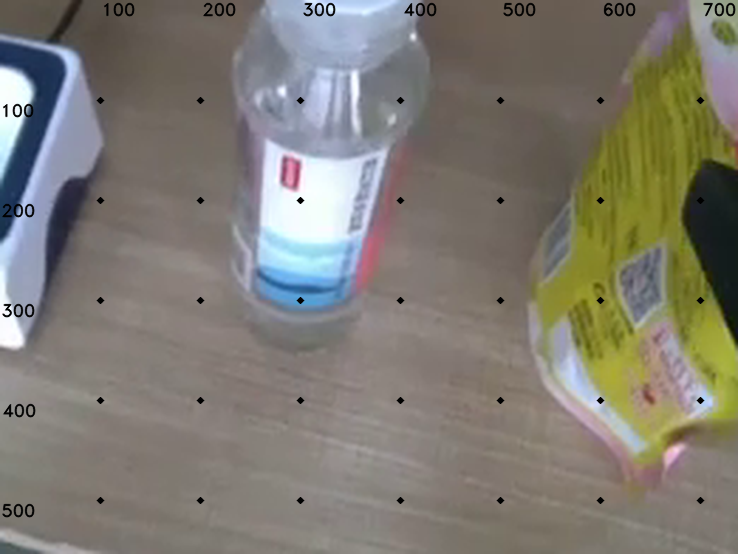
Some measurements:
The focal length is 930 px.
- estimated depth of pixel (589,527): 14.2 inches.
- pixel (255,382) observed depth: 14.3 inches.
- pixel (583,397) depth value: 13.7 inches.
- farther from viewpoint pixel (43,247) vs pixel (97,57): Pixel (97,57).
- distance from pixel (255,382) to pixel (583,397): 4.8 inches.
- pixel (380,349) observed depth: 14.8 inches.
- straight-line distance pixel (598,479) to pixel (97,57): 11.2 inches.
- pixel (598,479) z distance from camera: 14.5 inches.
